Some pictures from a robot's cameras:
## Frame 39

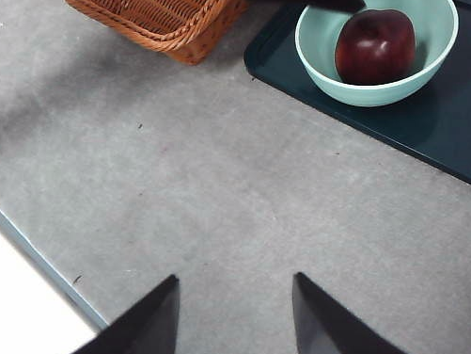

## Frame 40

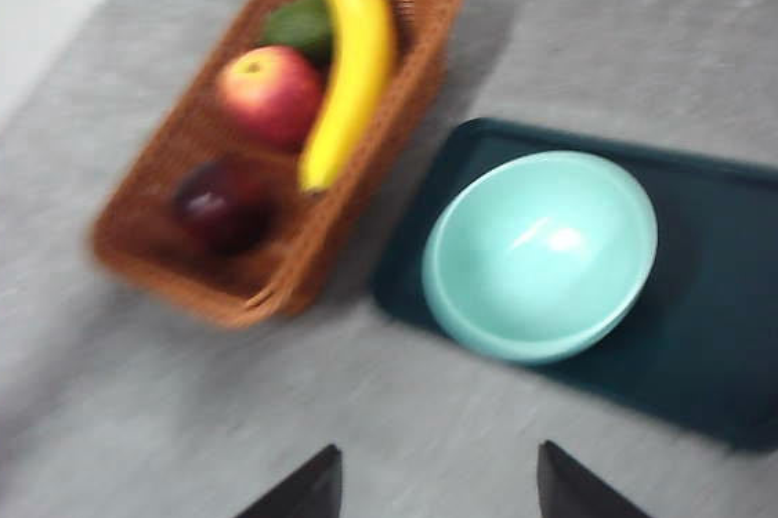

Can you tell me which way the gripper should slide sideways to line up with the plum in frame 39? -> right
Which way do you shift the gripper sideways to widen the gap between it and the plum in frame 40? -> right
